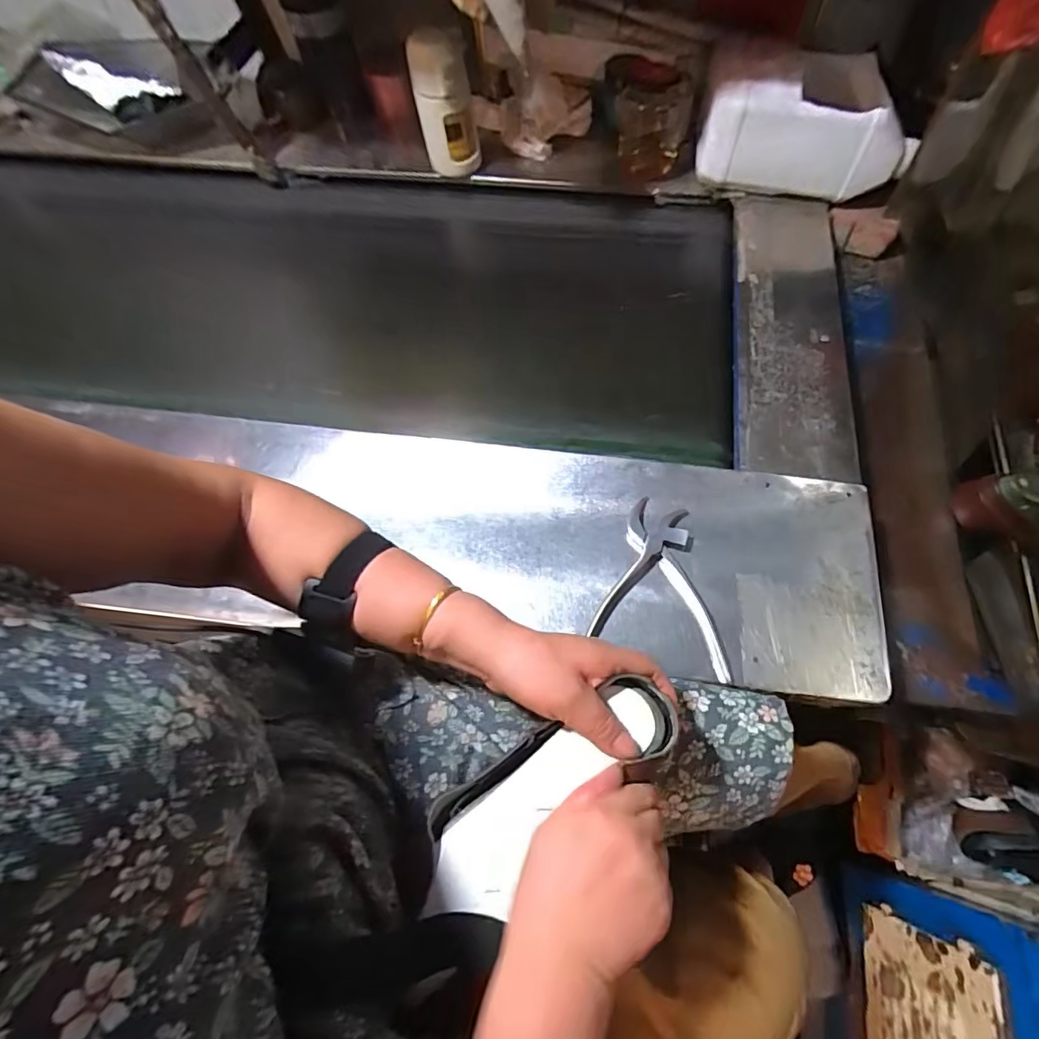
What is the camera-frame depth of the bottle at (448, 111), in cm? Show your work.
Edges: (430, 26), (455, 177)
Physical span across the view ≈ 20.8 cm
Span in the image = √((455 − 430)² + (177 − 26)²) = 153 px
Focal length ≈ 530 px
Depth = focal length × physical span ÷ span in the image = 530 × 20.8 ÷ 153 = 72.1 cm
